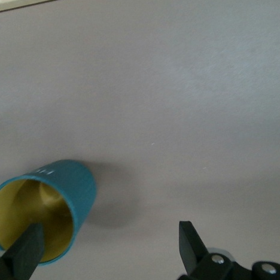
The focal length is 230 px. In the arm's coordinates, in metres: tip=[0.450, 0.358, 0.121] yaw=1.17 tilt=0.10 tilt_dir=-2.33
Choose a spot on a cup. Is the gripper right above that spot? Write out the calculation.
Cup: at (44, 207)
Spot straight below the gripper: (126, 183)
Offset right in the image ≈ -0.097 m
Offset up in the image ≈ -0.027 m
Image right, in the arm's axes = (cos(yaw), sin(yaw)) = (cos(1.17), sin(1.17)) = (0.390, 0.921)
Image up, in the arm's axes = (-sin(yaw), cos(yaw)) = (-0.921, 0.390)
Move = offset right · image right + offset up · image up = -0.097 · (0.390, 0.921) + (-0.027) · (-0.921, 0.390) = (-0.013, -0.100) m
Goal = tip + move = (0.450, 0.358) + (-0.013, -0.100) = (0.437, 0.258) m
Distance to move = √((-0.013)² + (-0.100)²) = 0.101 m
Lined up (within 0.02 m)? 0.101 ≥ 0.02, so no
